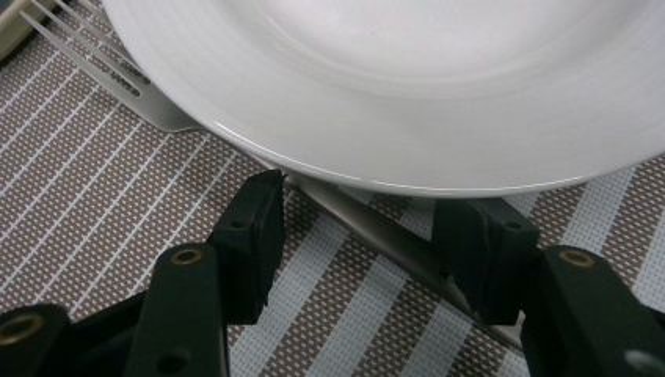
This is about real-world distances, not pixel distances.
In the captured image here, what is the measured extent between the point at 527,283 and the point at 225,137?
0.247ft

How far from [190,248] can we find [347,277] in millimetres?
54

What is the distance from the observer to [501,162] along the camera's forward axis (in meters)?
0.082

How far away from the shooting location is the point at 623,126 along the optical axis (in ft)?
0.274

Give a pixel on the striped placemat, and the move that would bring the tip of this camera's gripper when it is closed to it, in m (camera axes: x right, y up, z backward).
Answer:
(87,212), offset (-0.094, -0.002, -0.005)

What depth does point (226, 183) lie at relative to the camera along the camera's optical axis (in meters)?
0.118

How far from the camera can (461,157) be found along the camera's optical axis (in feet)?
0.273

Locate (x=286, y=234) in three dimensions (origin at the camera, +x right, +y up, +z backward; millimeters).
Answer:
(-15, -15, -112)

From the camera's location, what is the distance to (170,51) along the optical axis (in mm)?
93

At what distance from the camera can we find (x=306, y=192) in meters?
0.114

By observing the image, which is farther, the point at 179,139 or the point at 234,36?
the point at 179,139

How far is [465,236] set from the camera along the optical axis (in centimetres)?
8.0

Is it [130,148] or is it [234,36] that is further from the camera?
[130,148]

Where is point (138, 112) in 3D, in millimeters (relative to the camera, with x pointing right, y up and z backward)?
(-71, 28, -125)

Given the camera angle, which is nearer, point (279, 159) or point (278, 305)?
point (279, 159)

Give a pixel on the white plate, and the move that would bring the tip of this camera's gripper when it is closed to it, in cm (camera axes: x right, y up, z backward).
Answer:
(408, 87), offset (1.5, 3.8, 0.5)

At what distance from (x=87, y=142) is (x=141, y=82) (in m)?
0.030

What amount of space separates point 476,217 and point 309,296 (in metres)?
0.057

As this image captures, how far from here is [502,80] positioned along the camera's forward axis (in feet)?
0.350
